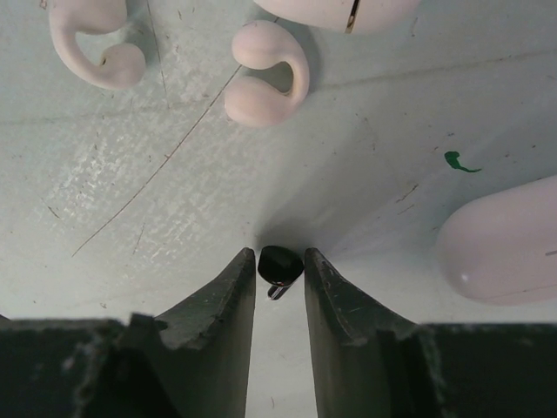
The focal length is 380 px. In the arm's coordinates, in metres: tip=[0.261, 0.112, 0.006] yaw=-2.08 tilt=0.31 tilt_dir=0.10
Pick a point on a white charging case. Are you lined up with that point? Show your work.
White charging case: at (544, 241)
Where the gripper would land: (278, 254)
Offset right in the image ≈ 0.078 m
Offset up in the image ≈ 0.034 m
Image right, in the arm's axes = (cos(yaw), sin(yaw)) = (cos(-2.08), sin(-2.08)) = (-0.487, -0.873)
Image up, in the arm's axes = (-sin(yaw), cos(yaw)) = (0.873, -0.487)
Move = offset right · image right + offset up · image up = 0.078 · (-0.487, -0.873) + 0.034 · (0.873, -0.487) = (-0.008, -0.085) m
New position = tip + move = (0.261, 0.112) + (-0.008, -0.085) = (0.253, 0.027) m
Distance to move = √((-0.008)² + (-0.085)²) = 0.085 m
Lined up (within 0.02 m)? 0.085 ≥ 0.02, so no
